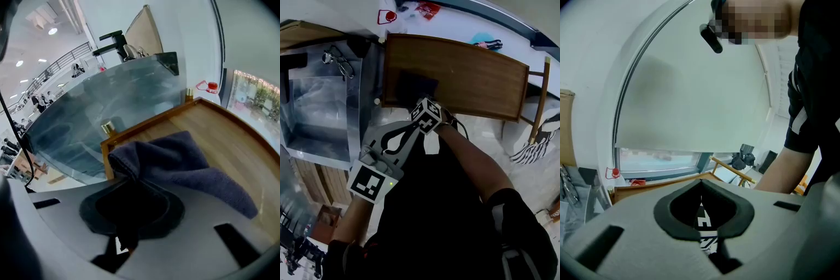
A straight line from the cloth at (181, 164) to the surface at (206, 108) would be 168 mm long.
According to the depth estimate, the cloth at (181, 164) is 122 mm from the camera.
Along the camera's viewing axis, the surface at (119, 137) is 160 mm out.
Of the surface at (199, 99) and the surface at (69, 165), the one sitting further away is the surface at (69, 165).
